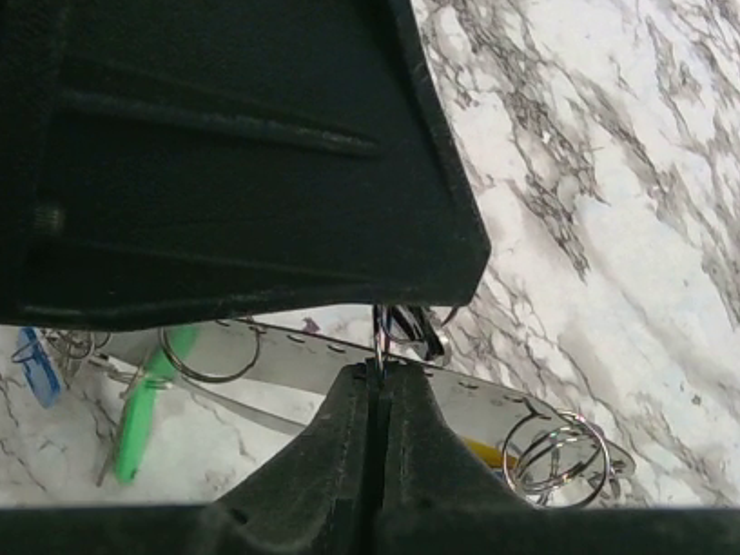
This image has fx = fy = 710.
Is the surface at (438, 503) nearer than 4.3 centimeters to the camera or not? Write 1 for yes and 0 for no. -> 0
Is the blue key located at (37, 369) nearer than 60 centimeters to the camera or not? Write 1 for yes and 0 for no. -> 1
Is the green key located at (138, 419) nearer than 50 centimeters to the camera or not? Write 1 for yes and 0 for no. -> 1
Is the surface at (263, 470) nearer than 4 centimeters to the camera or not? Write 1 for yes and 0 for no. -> 0
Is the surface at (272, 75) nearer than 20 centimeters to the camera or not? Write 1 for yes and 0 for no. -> 1
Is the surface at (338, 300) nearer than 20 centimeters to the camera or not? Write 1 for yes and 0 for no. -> 1
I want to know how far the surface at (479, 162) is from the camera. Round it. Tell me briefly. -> Close to 41 centimeters.
